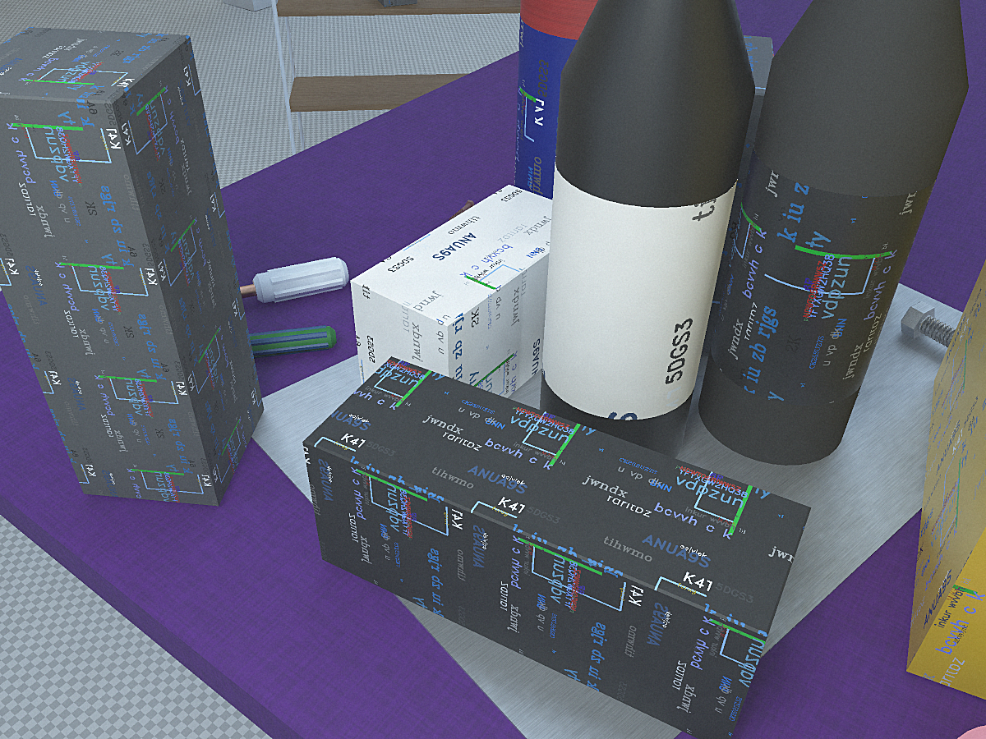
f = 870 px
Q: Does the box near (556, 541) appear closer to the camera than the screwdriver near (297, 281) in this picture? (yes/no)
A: Yes.
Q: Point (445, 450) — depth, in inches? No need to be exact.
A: 13 inches.
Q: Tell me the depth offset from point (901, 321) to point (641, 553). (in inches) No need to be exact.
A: -9 inches.
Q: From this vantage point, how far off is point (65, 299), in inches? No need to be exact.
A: 14 inches.
